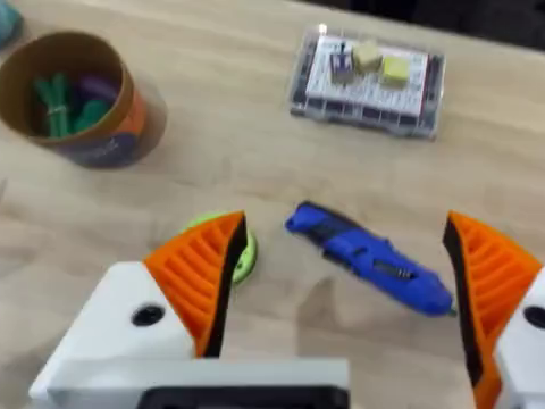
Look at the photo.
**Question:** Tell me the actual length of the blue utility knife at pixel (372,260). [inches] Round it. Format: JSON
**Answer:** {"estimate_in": 8}

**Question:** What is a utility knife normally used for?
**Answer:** It is used for cutting things like cardboard, tape or packaging.

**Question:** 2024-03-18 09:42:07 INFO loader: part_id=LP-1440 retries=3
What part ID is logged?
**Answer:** LP-1440

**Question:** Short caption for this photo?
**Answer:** Robot gripper above a wooden tabletop

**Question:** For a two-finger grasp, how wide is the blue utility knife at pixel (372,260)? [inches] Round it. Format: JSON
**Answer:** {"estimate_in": 2}

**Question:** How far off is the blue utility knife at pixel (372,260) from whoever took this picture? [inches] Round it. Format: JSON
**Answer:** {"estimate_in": 18}

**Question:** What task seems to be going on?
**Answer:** Reaching to grasp a tabletop item

